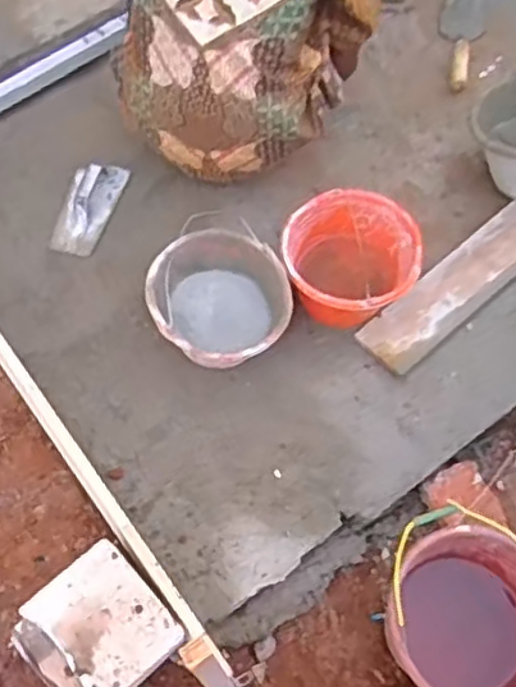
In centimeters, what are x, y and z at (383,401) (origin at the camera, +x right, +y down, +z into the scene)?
(23.0, 10.7, 143.8)

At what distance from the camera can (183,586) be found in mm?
1273

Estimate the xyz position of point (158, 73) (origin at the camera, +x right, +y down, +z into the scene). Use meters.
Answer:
(-0.176, -0.473, 1.376)

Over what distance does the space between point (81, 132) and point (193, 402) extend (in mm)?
699

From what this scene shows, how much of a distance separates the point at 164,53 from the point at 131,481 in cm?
74.4

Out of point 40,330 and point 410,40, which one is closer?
point 40,330

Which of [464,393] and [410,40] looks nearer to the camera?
[464,393]

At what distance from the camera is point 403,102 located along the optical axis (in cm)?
177.5

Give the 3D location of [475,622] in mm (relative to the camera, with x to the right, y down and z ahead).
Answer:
(368, 473, 1317)

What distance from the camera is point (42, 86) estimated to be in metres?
1.719

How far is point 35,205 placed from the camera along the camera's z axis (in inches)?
63.41

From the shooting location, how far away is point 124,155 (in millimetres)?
1680

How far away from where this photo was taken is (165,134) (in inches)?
57.88

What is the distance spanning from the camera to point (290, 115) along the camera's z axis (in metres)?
1.403

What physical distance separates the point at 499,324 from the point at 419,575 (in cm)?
50.9

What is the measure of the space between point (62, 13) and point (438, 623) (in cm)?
148.0

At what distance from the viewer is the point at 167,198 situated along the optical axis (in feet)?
5.592

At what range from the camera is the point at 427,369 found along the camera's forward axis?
1461mm

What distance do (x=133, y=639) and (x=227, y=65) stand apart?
946 millimetres

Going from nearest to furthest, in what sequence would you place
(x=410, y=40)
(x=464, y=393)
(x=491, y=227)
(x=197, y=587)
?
(x=197, y=587)
(x=464, y=393)
(x=491, y=227)
(x=410, y=40)

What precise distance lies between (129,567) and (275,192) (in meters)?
0.832

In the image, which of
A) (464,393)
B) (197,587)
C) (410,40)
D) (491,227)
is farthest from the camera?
(410,40)

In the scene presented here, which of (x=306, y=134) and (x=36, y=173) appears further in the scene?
(x=36, y=173)
